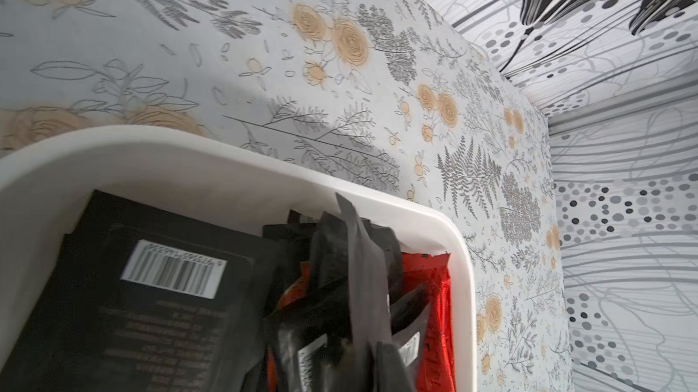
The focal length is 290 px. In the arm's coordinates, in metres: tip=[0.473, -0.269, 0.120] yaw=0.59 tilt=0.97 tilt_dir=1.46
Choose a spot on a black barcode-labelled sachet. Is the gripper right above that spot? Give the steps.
Black barcode-labelled sachet: at (167, 268)
Where the gripper would land: (299, 334)
Gap right in the image ≈ -0.046 m
Gap up in the image ≈ 0.026 m
Image right, in the arm's axes = (cos(yaw), sin(yaw)) = (cos(0.59), sin(0.59)) = (0.831, 0.556)
Image up, in the arm's axes = (-sin(yaw), cos(yaw)) = (-0.556, 0.831)
Move = gap right * image right + gap up * image up = -0.046 * (0.831, 0.556) + 0.026 * (-0.556, 0.831) = (-0.053, -0.004) m
Target = tip + move = (0.473, -0.269) + (-0.053, -0.004) = (0.420, -0.273) m
Length of the move = sqrt((-0.053)^2 + (-0.004)^2) = 0.053 m
Lined up (within 0.02 m)? 0.053 >= 0.02, so no
